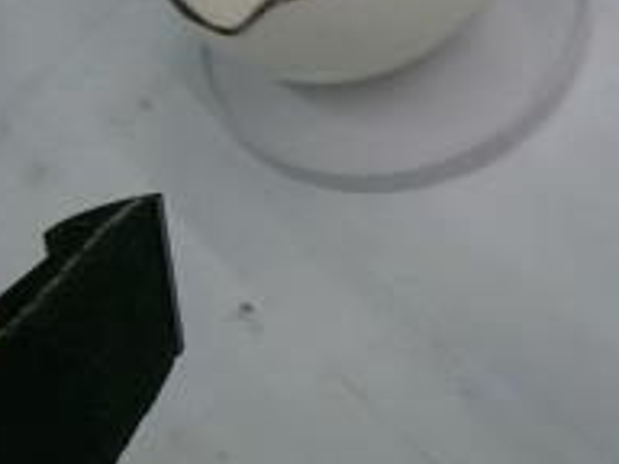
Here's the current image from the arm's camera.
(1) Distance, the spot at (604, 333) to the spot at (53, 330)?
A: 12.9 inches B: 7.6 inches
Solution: B
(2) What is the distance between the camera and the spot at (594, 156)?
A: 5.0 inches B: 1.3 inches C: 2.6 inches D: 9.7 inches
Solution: D
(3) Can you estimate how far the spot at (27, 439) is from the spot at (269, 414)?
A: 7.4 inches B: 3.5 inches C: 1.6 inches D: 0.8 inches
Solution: A
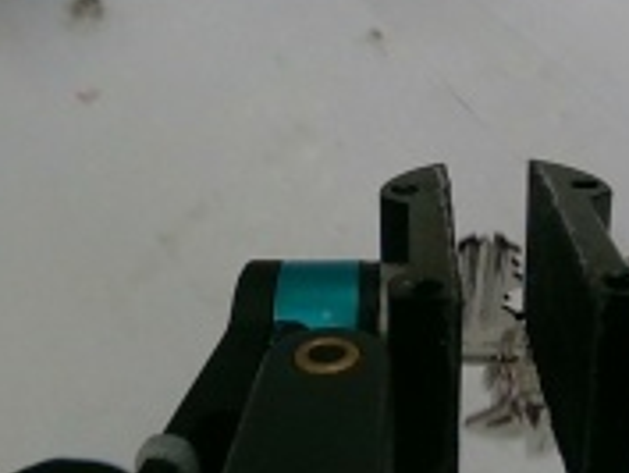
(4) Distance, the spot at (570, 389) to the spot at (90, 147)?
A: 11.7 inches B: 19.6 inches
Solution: A
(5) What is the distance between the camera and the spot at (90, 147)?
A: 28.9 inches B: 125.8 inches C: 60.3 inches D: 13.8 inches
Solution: D
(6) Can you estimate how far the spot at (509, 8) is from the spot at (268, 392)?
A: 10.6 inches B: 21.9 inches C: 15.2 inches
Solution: A
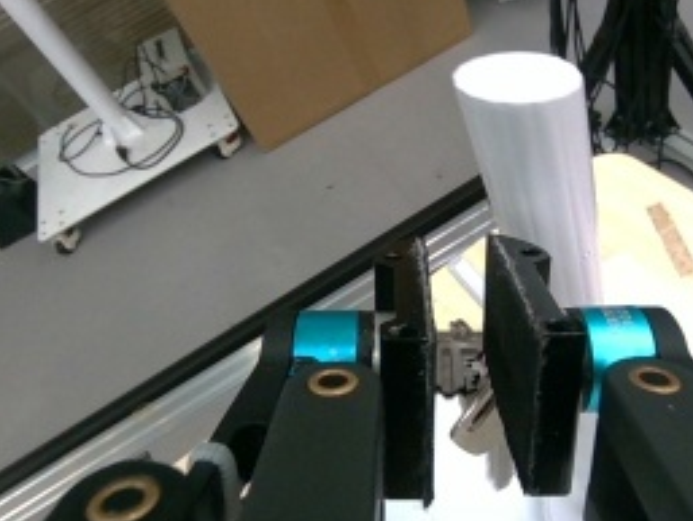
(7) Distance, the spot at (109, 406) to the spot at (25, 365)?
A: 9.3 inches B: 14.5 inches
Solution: B
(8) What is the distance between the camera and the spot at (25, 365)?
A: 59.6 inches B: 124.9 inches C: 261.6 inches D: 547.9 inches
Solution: A
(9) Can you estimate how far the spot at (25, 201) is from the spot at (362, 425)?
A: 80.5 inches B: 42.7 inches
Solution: A
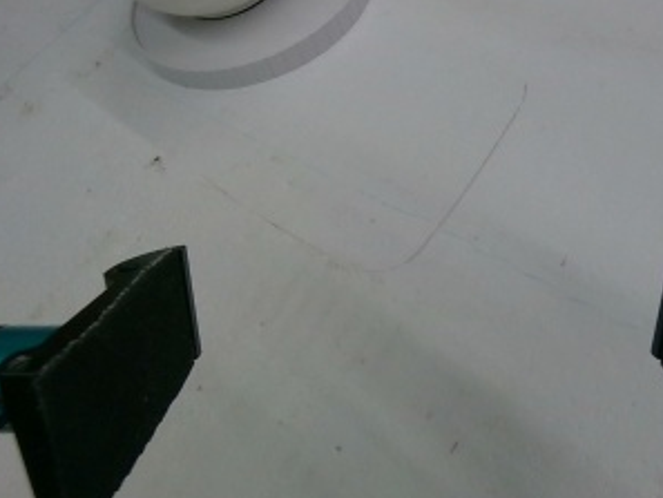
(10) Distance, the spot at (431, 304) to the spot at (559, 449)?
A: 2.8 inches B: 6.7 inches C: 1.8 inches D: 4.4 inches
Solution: A
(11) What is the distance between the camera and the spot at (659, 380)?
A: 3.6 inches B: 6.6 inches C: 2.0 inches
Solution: B
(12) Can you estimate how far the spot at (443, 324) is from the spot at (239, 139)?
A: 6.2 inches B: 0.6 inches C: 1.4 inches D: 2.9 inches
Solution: A
